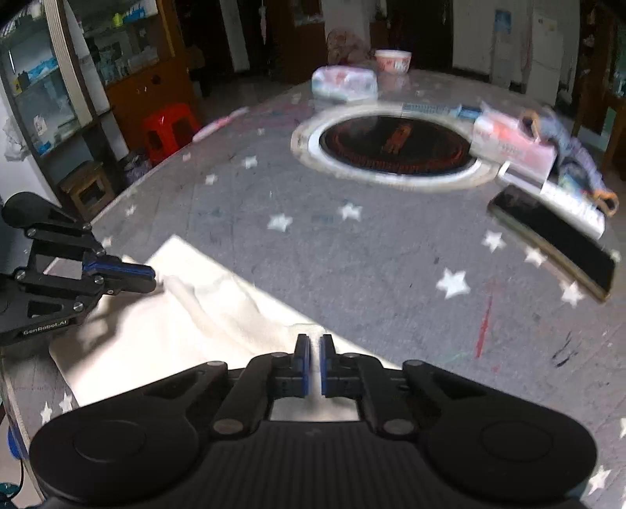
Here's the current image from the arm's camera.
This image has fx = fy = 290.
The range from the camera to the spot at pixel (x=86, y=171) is 1.164 metres.
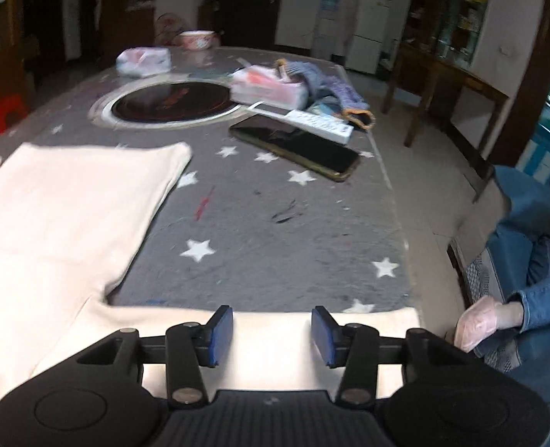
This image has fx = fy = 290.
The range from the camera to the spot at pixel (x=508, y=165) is 1.843 metres.
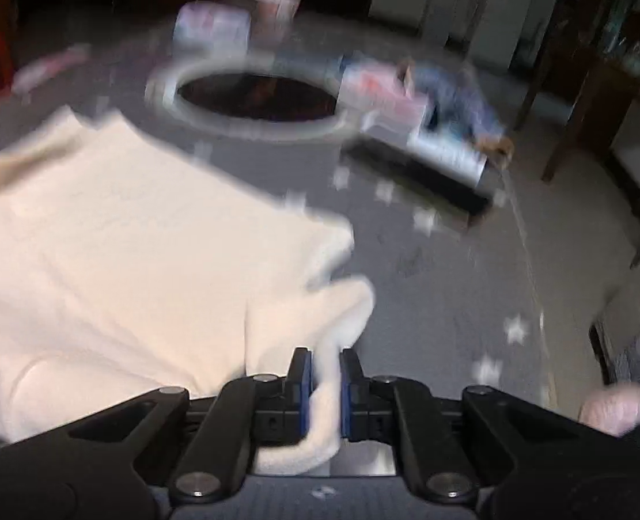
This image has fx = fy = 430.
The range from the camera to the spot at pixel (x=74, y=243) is 0.232 metres.
